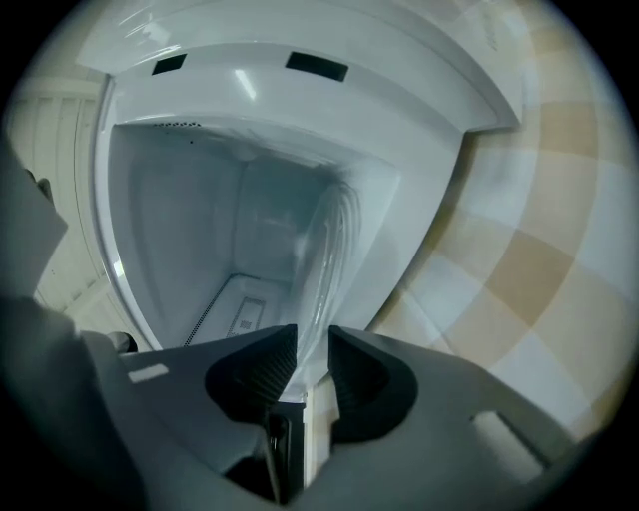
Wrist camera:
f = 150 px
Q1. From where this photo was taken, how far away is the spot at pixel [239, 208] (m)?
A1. About 0.247 m.

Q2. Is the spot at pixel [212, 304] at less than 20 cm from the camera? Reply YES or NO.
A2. NO.

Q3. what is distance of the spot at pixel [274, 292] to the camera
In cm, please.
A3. About 36.9 cm.

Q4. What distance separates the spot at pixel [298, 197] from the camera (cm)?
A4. About 27.3 cm.

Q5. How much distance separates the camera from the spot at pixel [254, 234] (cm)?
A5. About 30.3 cm.

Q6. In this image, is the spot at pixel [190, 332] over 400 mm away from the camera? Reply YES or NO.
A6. NO.

